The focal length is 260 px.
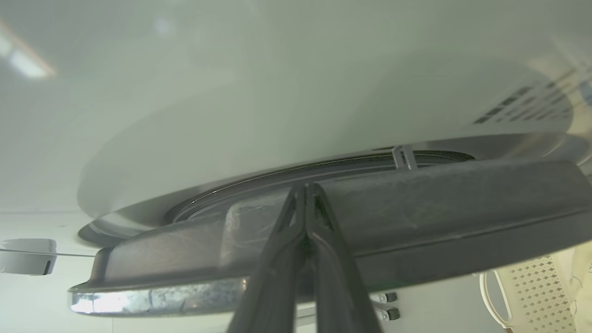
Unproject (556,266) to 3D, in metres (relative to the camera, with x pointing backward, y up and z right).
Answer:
(-0.443, -0.179, 0.463)

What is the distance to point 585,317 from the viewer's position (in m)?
0.319

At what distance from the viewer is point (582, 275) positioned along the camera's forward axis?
0.337 meters

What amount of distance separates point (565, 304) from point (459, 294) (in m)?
0.292

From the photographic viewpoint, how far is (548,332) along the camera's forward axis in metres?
0.404

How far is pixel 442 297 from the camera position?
2.511 ft

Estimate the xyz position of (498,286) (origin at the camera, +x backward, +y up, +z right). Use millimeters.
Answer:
(-445, -208, 350)

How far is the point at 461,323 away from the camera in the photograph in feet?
2.264

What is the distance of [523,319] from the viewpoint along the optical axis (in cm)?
42.4

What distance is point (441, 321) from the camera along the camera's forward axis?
771mm

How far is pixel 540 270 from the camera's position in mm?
447

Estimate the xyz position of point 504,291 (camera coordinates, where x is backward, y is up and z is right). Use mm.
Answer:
(-441, -215, 358)

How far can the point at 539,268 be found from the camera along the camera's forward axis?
44.9 cm
